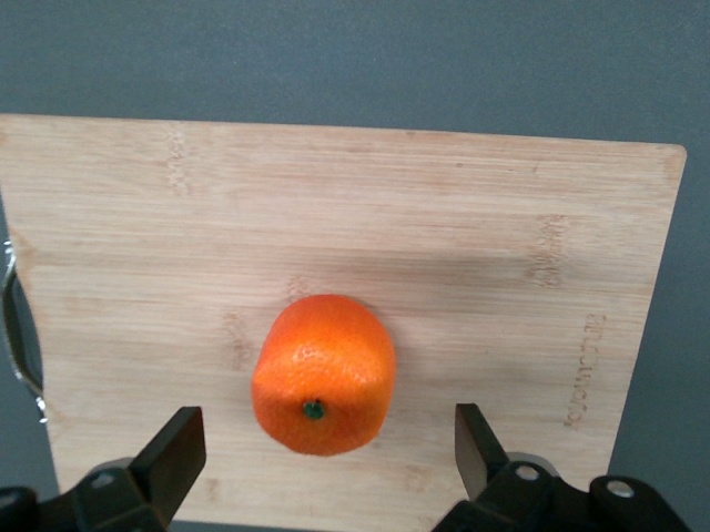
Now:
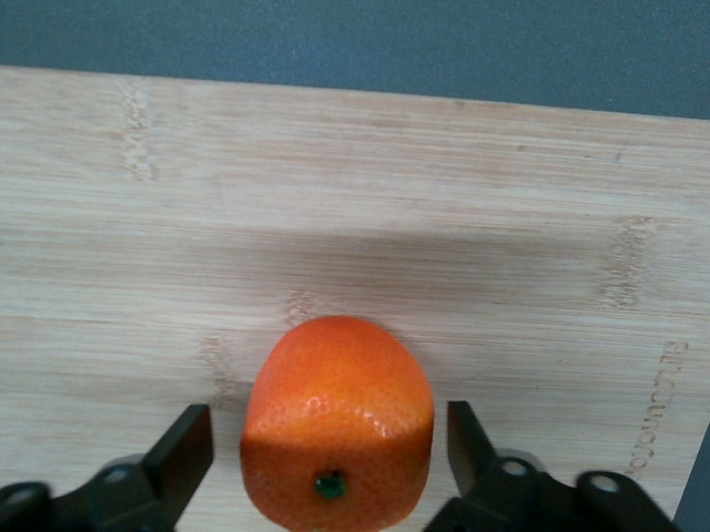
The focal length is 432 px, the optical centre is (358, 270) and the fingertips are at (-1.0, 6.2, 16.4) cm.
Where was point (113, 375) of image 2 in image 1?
[158, 343]
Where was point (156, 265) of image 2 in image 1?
[191, 258]
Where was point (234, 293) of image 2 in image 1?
[248, 278]
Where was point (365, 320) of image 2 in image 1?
[346, 299]
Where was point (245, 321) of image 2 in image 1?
[256, 300]
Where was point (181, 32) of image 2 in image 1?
[208, 87]
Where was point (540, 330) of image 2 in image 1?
[485, 306]
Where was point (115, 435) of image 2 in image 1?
[159, 390]
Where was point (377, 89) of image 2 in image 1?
[351, 124]
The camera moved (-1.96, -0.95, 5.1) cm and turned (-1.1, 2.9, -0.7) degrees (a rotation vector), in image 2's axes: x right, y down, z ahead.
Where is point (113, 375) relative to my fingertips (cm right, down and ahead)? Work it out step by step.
Same point in image 1: (158, 343)
Lens distortion: small
With the camera's turn undone = (158, 343) rotated by (1.1, -2.9, 0.7) degrees = (131, 334)
Parallax in y = 334 − 375 = -41 px
Pixels from centre = 334 − 270 = 64 px
Depth = (focal length × move down − pixels from centre × move ahead) / parallax = (432 × (-0.95) − 64 × 5.1) / (-41) = (-410.4 − 326.4) / (-41) = -736.8 / (-41) = 18.0 cm
Right of the camera = (x − centre x) × depth / focal length = (113 − 358) × 18.0 / 432 = -10.2 cm
Down from the camera = (y − centre y) × depth / focal length = (375 − 270) × 18.0 / 432 = 4.4 cm
Offset = (right, down, depth) − fingertips = (-10.2, 4.4, 18.0) − (-1.0, 6.2, 16.4) = (-9.2, -1.8, 1.6) cm
If I closed now, would that point be between the fingertips? no
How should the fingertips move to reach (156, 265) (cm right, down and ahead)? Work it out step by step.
Same point in image 1: (191, 258)
Lens distortion: small
With the camera's turn undone = (191, 258) rotated by (1.1, -2.9, 0.7) degrees = (165, 247)
Parallax in y = 247 − 265 = -18 px
Pixels from centre = 247 − 270 = -23 px
Depth = (focal length × move down − pixels from centre × move ahead) / parallax = (432 × (-0.95) − (-23) × 5.1) / (-18) = (-410.4 − (-117.3)) / (-18) = -293.1 / (-18) = 16.3 cm
Right of the camera = (x − centre x) × depth / focal length = (156 − 358) × 16.3 / 432 = -7.6 cm
Down from the camera = (y − centre y) × depth / focal length = (265 − 270) × 16.3 / 432 = -0.2 cm
Offset = (right, down, depth) − fingertips = (-7.6, -0.2, 16.3) − (-1.0, 6.2, 16.4) = (-6.6, -6.4, -0.1) cm
If I closed now, would that point be between the fingertips? no
